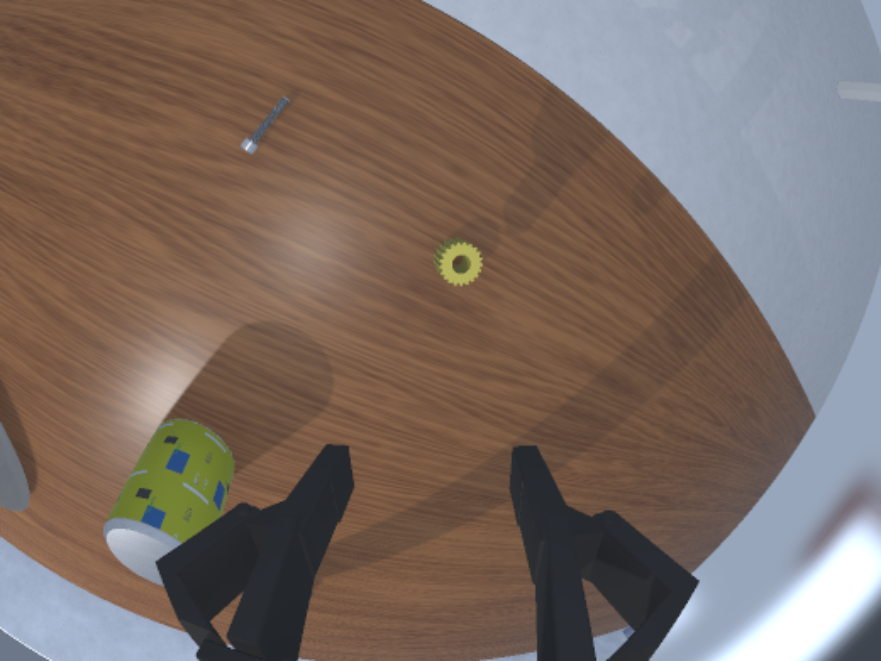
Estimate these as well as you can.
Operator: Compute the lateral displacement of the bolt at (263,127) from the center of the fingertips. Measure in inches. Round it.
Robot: It comes to 4 inches to the left.
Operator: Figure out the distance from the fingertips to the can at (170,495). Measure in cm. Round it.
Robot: approx 17 centimeters
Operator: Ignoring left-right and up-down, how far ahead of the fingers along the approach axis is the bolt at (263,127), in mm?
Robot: That'd be 62 millimeters.
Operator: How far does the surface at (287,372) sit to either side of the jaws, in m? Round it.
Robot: My estimate is 0.10 meters to the left.
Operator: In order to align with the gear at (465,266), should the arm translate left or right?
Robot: From what I can see, right.
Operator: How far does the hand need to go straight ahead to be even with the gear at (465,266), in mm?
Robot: Estimated 106 millimeters.
